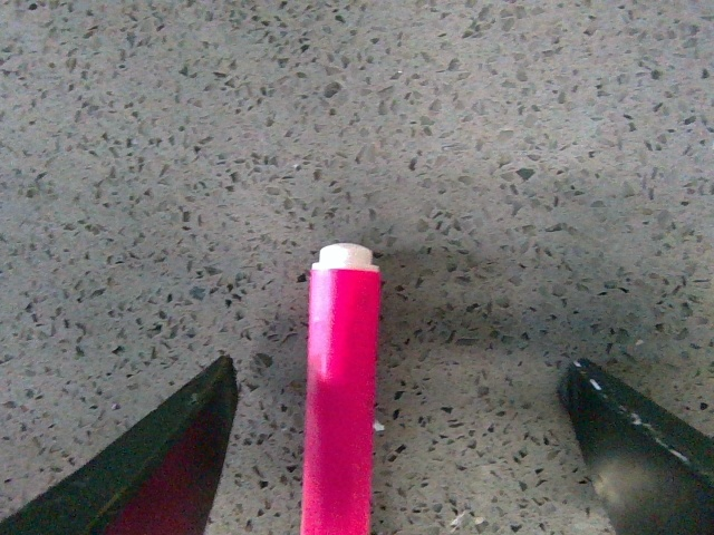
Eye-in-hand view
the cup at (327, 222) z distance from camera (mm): no cup in view
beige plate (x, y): not visible
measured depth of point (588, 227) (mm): 103
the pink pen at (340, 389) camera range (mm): 94
